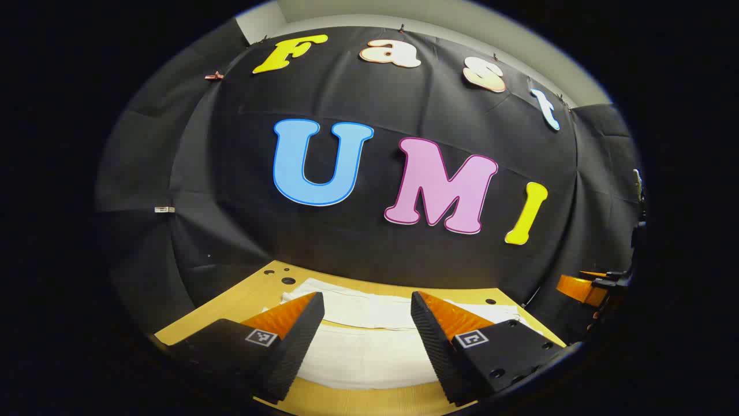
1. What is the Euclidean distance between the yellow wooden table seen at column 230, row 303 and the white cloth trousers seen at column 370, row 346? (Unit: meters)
0.440 m
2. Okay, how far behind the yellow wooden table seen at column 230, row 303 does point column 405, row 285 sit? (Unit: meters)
0.302 m
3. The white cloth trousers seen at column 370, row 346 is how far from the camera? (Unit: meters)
0.351 m
